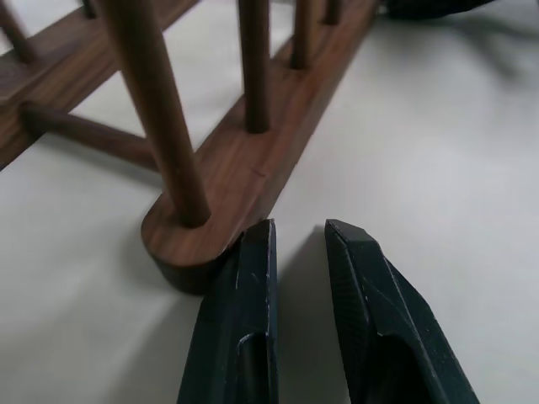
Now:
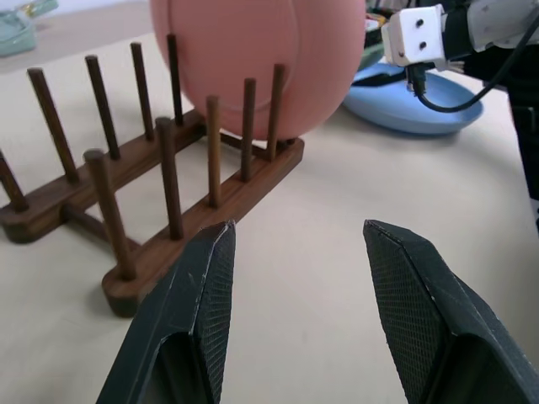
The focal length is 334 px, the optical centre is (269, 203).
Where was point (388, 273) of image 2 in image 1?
on the gripper
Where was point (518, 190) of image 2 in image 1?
out of view
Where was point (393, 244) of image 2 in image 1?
on the gripper
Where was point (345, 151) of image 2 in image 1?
out of view
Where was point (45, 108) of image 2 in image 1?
out of view
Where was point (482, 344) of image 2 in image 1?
on the gripper
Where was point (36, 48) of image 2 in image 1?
out of view
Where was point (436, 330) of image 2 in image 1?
on the gripper
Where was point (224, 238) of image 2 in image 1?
on the gripper
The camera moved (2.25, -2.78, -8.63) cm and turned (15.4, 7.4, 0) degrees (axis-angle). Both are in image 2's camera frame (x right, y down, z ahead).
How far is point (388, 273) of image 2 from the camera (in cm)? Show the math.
In image 1: it moves with the camera, so can't triangulate
Estimated depth: about 8.5 cm
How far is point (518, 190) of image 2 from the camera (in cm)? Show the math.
In image 1: out of view, so can't triangulate
Estimated depth: about 30.9 cm
